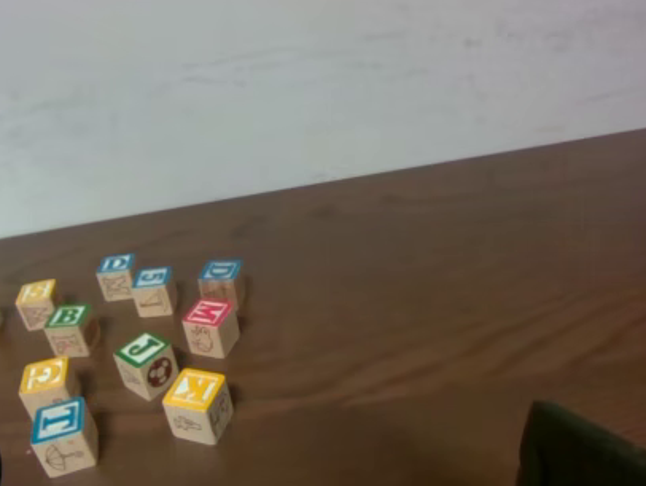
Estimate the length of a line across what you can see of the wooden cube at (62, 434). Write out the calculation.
Physical size ≈ 4.0 cm
Edge pixels: (54, 405), (74, 471)
Size in the image = sqrt((74 - 54)^2 + (471 - 405)^2) = 69 px
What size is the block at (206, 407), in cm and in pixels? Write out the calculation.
Physical size ≈ 4.3 cm
Edge pixels: (165, 398), (232, 413)
Size in the image = sqrt((232 - 165)^2 + (413 - 398)^2) = 69 px
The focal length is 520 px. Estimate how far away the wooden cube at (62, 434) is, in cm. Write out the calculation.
Depth = focal length * physical size / size in the image = 520 * 4.0 / 69 = 30.1 cm
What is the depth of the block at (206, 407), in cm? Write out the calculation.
Depth = focal length * physical size / size in the image = 520 * 4.3 / 69 = 32.4 cm
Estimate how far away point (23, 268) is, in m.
0.55
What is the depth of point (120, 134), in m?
0.58
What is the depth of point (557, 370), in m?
0.32
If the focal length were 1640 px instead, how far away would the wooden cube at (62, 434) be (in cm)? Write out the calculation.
Depth = focal length * physical size / size in the image = 1640 * 4.0 / 69 = 95.1 cm
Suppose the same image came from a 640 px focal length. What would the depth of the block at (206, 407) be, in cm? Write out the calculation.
Depth = focal length * physical size / size in the image = 640 * 4.3 / 69 = 39.9 cm
